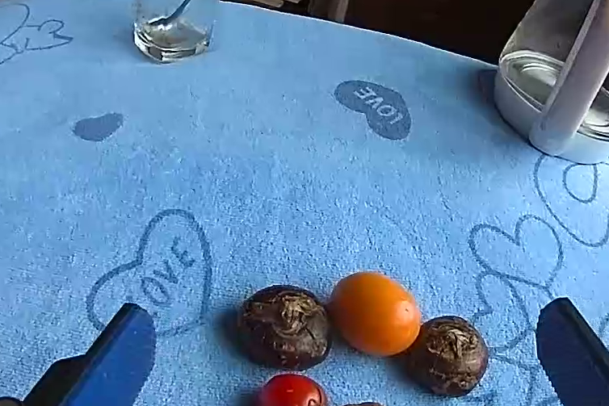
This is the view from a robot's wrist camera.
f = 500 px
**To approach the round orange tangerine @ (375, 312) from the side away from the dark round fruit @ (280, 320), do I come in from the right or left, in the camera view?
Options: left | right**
right

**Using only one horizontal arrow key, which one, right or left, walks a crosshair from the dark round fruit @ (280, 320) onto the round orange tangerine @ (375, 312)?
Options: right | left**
right

